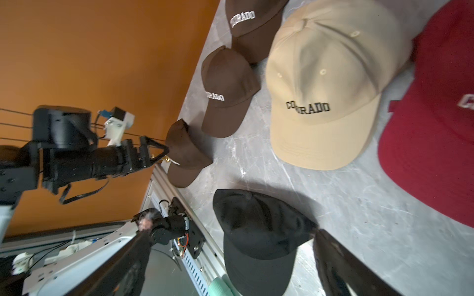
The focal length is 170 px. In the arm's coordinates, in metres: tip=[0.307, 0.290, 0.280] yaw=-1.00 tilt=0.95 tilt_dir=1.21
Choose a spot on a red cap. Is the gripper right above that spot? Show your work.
Red cap: at (427, 140)
Going straight down, the gripper lands at: (329, 207)
Offset right in the picture ≈ 0.123 m
Offset up in the picture ≈ 0.081 m
Picture right, in the arm's axes = (cos(yaw), sin(yaw)) = (cos(-1.00), sin(-1.00)) = (0.540, -0.841)
Picture up, in the arm's axes = (-sin(yaw), cos(yaw)) = (0.841, 0.540)
Move = offset right · picture right + offset up · picture up = 0.123 · (0.540, -0.841) + 0.081 · (0.841, 0.540) = (0.135, -0.060) m
Target = tip + move = (0.307, 0.290) + (0.135, -0.060) = (0.442, 0.230) m
Distance to move = √(0.135² + (-0.060)²) = 0.148 m
Lined up (within 0.02 m)? 0.148 ≥ 0.02, so no
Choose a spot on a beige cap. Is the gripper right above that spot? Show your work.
Beige cap: at (341, 46)
Going straight down, the gripper lands at: (329, 207)
Offset right in the picture ≈ 0.060 m
Offset up in the picture ≈ 0.198 m
Picture right, in the arm's axes = (cos(yaw), sin(yaw)) = (cos(-1.00), sin(-1.00)) = (0.540, -0.841)
Picture up, in the arm's axes = (-sin(yaw), cos(yaw)) = (0.841, 0.540)
Move = offset right · picture right + offset up · picture up = 0.060 · (0.540, -0.841) + 0.198 · (0.841, 0.540) = (0.199, 0.056) m
Target = tip + move = (0.307, 0.290) + (0.199, 0.056) = (0.506, 0.346) m
Distance to move = √(0.199² + 0.056²) = 0.207 m
Lined up (within 0.02 m)? 0.207 ≥ 0.02, so no
